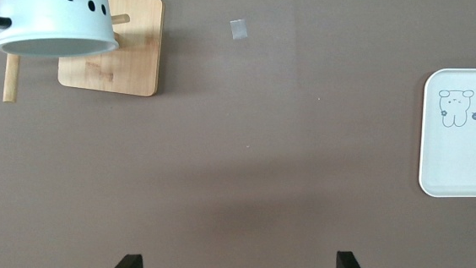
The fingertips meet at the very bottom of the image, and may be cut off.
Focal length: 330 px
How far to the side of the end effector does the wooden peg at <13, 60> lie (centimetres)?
22.8 centimetres left to line up with the wooden peg at <13, 60>.
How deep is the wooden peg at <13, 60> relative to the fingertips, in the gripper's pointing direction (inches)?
6.1 inches along the approach axis.
